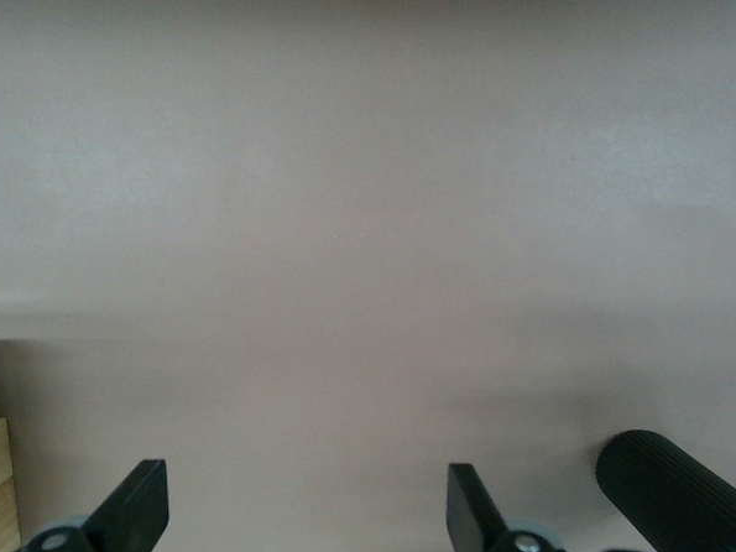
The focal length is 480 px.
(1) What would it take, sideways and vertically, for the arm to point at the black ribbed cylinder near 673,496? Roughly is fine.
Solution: Jog 32 centimeters right and 15 centimeters down.
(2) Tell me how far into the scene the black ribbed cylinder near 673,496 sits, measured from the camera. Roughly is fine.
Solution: Around 43 centimeters.
